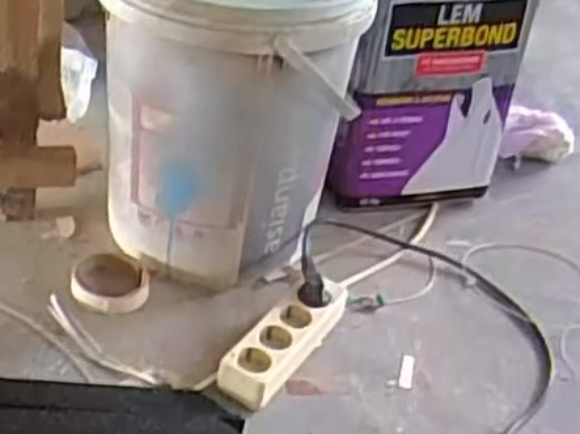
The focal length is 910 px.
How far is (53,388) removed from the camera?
88.3 centimetres

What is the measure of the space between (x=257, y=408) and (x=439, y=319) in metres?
0.27

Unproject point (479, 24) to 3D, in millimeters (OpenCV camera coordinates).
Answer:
(224, -230, 1106)

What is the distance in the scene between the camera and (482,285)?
45.05 inches

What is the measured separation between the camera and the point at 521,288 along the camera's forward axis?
115.0 cm

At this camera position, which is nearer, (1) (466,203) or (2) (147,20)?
(2) (147,20)

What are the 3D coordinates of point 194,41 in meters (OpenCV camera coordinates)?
(-0.092, -0.171, 0.870)

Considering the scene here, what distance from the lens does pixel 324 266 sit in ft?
3.71

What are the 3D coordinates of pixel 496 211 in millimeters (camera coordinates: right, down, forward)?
(277, -8, 1265)

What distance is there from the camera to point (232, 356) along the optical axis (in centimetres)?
94.2

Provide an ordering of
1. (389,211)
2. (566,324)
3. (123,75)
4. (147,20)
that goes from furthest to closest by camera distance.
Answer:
(389,211)
(566,324)
(123,75)
(147,20)

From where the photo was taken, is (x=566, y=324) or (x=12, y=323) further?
(x=566, y=324)

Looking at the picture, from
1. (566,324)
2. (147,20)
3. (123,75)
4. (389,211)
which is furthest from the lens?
(389,211)

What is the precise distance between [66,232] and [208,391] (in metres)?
0.32

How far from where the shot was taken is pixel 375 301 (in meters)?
1.10

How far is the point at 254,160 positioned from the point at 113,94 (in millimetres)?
176

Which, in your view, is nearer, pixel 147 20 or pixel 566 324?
pixel 147 20

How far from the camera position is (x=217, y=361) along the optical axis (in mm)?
972

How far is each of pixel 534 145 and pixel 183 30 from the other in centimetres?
67.5

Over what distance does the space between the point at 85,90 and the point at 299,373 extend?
598mm

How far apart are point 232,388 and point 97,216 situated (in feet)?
1.14

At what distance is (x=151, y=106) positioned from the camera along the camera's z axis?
95.0cm

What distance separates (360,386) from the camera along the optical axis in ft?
3.24
